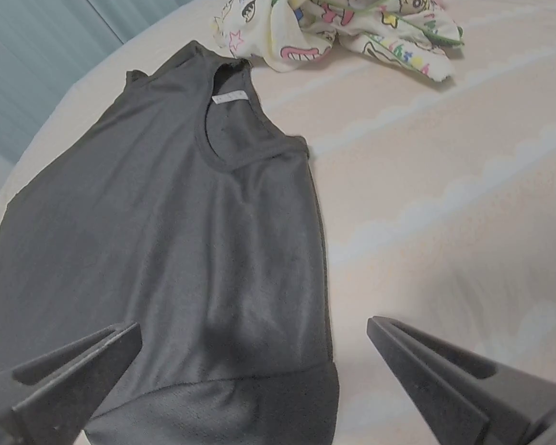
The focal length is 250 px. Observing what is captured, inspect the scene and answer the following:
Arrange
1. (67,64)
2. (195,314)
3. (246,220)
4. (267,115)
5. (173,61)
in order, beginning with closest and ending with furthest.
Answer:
1. (195,314)
2. (246,220)
3. (267,115)
4. (173,61)
5. (67,64)

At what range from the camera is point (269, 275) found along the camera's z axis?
13.2 cm

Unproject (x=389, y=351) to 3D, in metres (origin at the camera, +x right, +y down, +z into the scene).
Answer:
(0.040, 0.046, 0.081)

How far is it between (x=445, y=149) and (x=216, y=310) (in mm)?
164

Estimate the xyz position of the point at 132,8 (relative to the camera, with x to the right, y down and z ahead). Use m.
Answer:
(-0.811, -1.221, 0.962)

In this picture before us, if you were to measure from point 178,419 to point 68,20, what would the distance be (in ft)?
6.296

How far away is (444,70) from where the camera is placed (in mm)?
144

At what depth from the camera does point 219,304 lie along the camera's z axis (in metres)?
0.130

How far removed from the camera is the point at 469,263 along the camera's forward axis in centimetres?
10.6

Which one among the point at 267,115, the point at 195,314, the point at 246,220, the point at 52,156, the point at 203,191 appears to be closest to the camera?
the point at 195,314

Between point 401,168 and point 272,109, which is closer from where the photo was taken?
point 401,168

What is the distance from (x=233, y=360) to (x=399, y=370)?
0.078 meters

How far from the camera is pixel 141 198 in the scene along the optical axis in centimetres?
20.0

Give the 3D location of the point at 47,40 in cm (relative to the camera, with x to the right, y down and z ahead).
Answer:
(-143.3, -113.8, 90.2)

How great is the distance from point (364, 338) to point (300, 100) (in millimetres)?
186

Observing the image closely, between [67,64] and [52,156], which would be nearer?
[52,156]

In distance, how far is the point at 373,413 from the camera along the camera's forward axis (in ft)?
0.304

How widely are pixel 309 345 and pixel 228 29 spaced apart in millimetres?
317

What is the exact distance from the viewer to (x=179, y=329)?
0.428ft

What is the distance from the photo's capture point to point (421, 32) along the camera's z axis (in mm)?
157

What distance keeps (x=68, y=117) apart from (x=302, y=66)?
0.746 m

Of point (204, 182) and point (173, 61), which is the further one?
point (173, 61)

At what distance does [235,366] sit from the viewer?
115 millimetres
